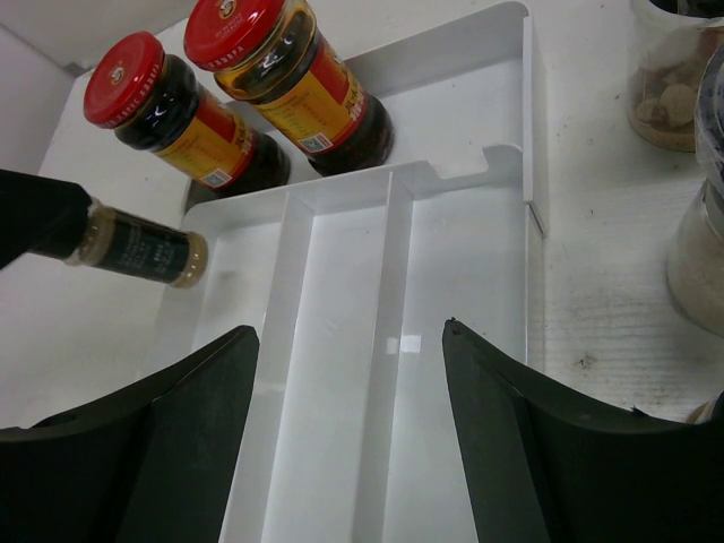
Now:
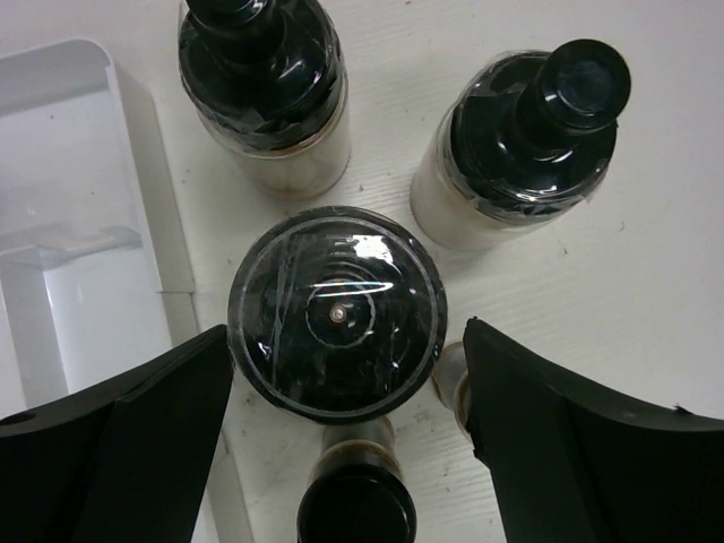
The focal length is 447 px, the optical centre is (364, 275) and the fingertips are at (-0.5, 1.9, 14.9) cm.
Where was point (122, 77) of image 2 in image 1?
[534, 28]
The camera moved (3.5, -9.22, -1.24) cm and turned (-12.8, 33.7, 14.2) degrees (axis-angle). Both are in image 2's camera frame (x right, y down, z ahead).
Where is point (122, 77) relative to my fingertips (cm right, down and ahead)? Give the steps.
In image 1: (534, 28)
Lens distortion: small
Without the rotation = (534, 28) rotated by (12.8, -33.7, -14.2) degrees = (177, -129)
Disparity in y = -129 - 77 = -206 px
Pixels from centre = -129 - 275 = -404 px
Depth = (focal length · move down - pixels from centre · move ahead) / disparity = (447 · (-9.22) - (-404) · (-1.24)) / (-206) = (-4121.34 - 500.96) / (-206) = -4622.3 / (-206) = 22.4 cm
Right of the camera ≈ -12.3 cm
Down from the camera ≈ -10.1 cm
From the fingertips = (right, down, depth) - fingertips = (-12.3, -10.1, 22.4) - (-0.5, 1.9, 14.9) = (-11.8, -12.0, 7.5) cm
Between the fingers? no
